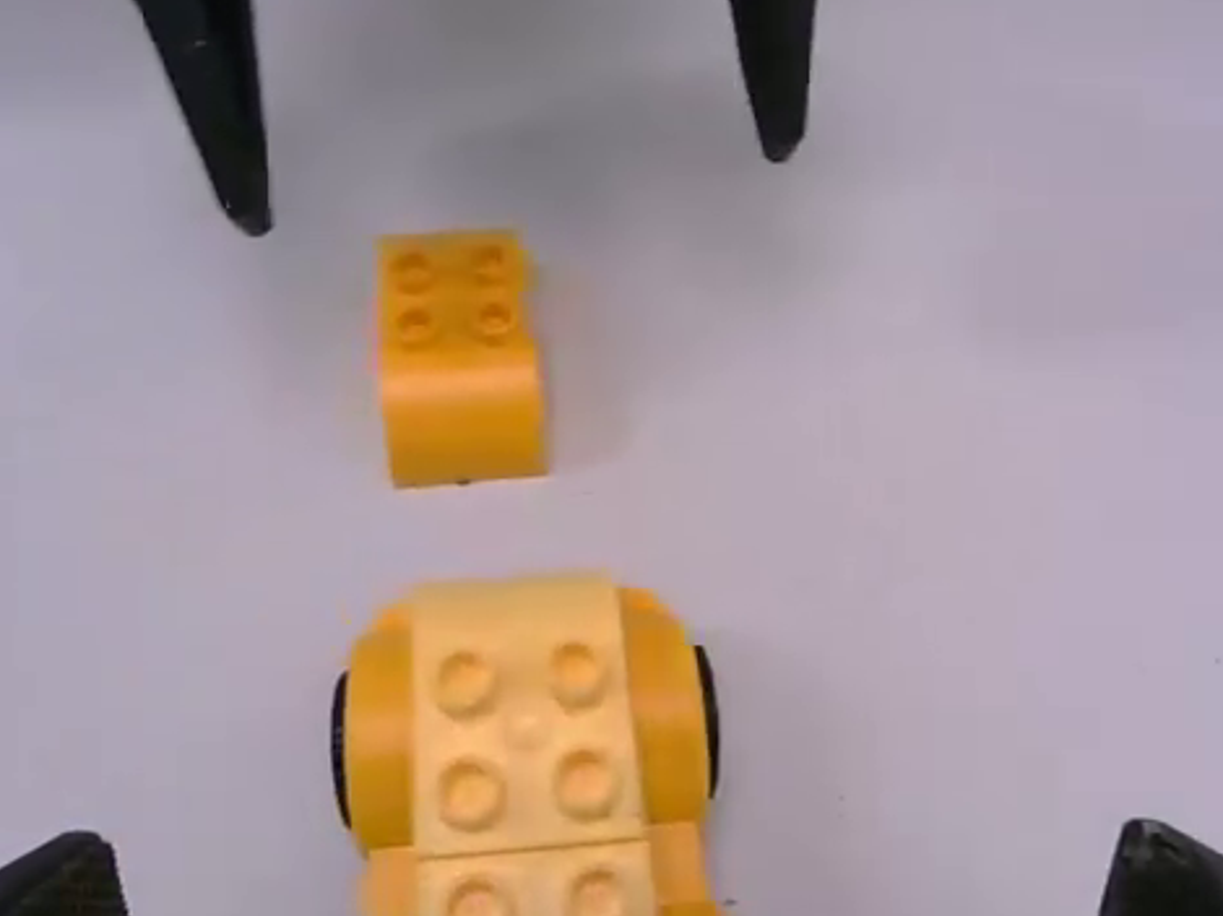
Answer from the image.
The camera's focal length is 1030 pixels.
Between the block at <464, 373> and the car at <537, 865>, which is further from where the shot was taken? Between the car at <537, 865> and the block at <464, 373>, the greater distance from the camera belongs to the block.
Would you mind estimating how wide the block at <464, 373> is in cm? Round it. The true width of the block at <464, 373> is 3 cm.
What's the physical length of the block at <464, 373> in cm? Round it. At full length, the block at <464, 373> measures close to 5 cm.
